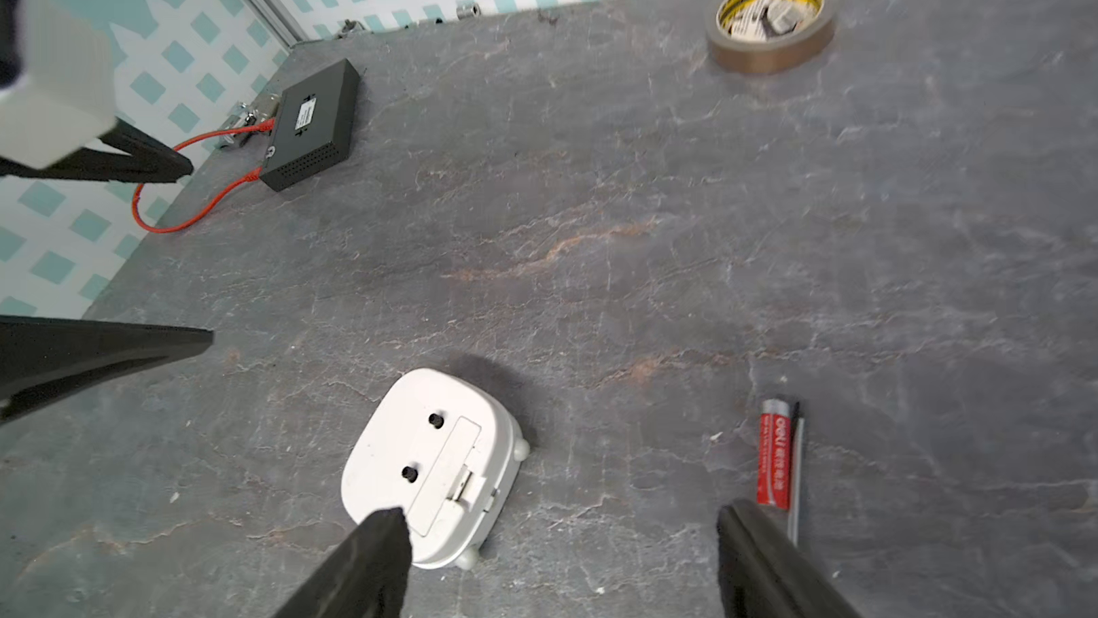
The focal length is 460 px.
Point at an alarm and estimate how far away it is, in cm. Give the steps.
Position in the image: (426, 468)
Edges: (362, 432), (503, 505)
Apparent span = sqrt((503 - 362)^2 + (505 - 432)^2) = 159 px
Real span ≈ 9.7 cm
Distance = focal length * real span / apparent span = 460 * 9.7 / 159 = 28.1 cm
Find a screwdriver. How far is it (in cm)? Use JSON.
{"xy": [795, 475], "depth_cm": 22.8}
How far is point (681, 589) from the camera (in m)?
0.223
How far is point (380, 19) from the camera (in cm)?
69.3
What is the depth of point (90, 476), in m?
0.405
